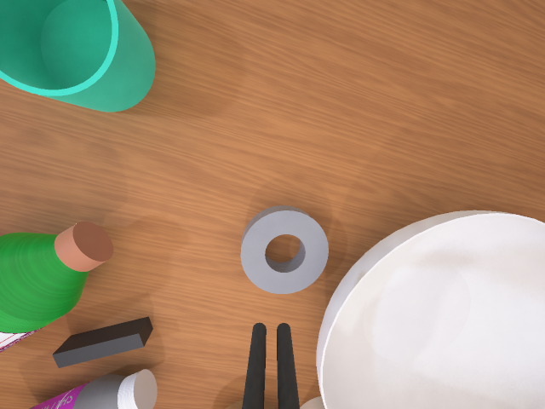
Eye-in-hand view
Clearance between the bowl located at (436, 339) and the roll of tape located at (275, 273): 16 mm
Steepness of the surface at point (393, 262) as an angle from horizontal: 20 degrees
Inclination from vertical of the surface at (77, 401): 21 degrees
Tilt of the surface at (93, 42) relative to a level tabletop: 0 degrees
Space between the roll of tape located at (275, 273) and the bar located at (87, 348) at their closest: 94 mm
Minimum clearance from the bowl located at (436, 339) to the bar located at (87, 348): 134 mm
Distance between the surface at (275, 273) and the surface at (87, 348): 154 mm
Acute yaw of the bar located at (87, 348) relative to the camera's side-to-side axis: 11 degrees
